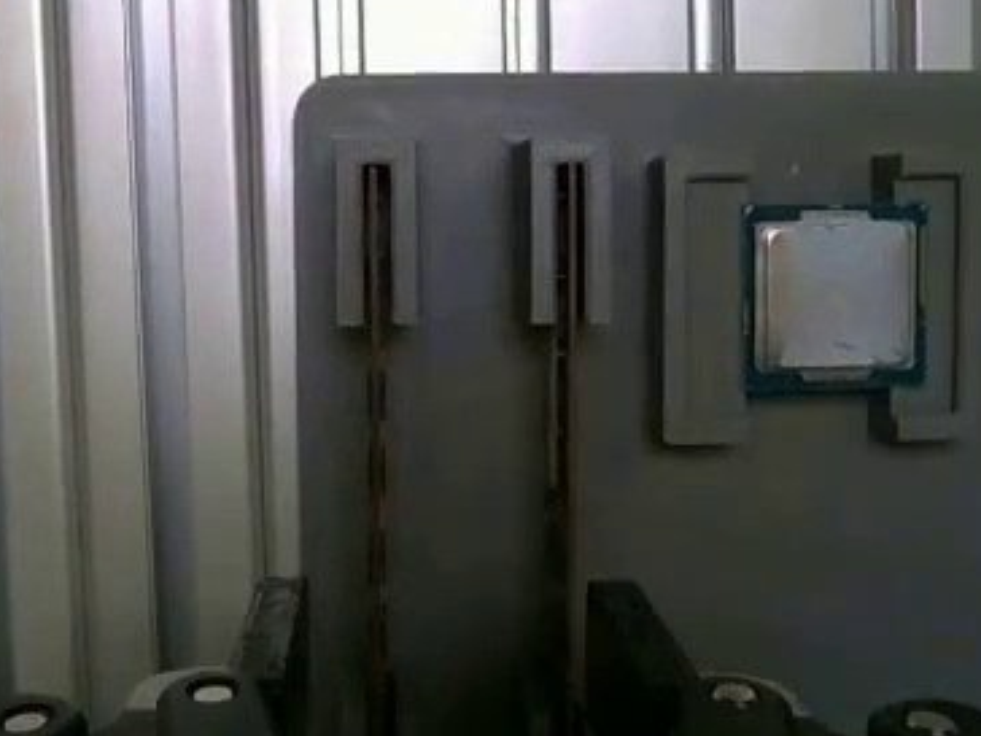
### Does the square silver processor measure narrower than 15 millimeters?
(a) Yes
(b) No
(b) No

### Up or down in the image: which way must the square silver processor move to reach the grey parts tray at pixel [861, 551]?
(a) down
(b) up
(a) down

### Give the horizontal direction the square silver processor has to move in to be centred in the image.
(a) left
(b) right
(a) left

